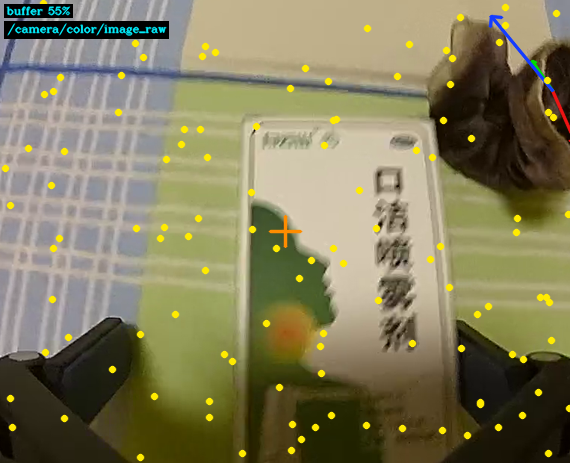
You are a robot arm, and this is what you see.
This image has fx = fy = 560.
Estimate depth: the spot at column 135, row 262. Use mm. 172
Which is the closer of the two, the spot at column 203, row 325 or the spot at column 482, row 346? spot at column 482, row 346
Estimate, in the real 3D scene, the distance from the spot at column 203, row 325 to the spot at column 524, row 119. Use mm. 110
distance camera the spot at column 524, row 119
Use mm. 140
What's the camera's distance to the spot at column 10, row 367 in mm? 93
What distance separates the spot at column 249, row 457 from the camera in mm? 149
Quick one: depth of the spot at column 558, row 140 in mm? 137
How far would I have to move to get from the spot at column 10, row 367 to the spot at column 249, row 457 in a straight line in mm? 79
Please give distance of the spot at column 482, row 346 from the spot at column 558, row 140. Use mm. 60
